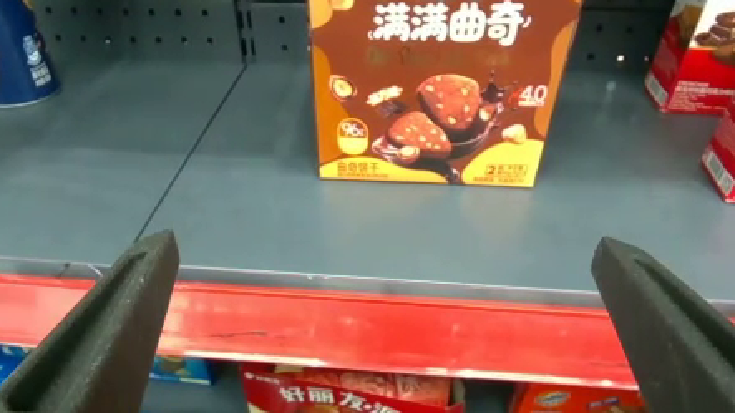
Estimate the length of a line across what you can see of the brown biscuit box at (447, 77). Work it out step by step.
Physical size: about 13.2 cm
Edges: (314, 77), (559, 77)
Apparent size = 559 - 314 = 245 px
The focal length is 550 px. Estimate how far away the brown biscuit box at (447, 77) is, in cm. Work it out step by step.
Depth = focal length * physical size / apparent size = 550 * 13.2 / 245 = 29.6 cm
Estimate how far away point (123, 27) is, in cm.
48.4
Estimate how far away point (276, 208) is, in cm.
32.5
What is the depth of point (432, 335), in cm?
27.6
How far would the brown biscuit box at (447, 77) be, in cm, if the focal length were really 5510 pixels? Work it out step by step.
Depth = focal length * physical size / apparent size = 5510 * 13.2 / 245 = 296.9 cm
